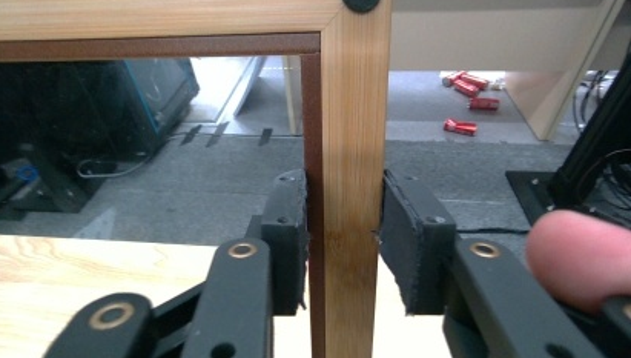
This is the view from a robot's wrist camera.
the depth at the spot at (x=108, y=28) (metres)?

0.088 m

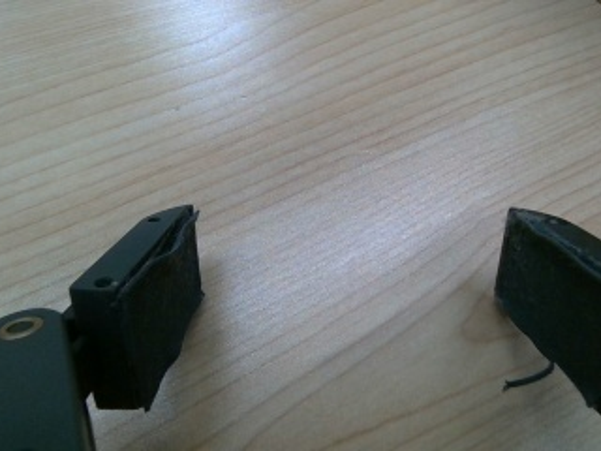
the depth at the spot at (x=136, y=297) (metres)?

0.065 m

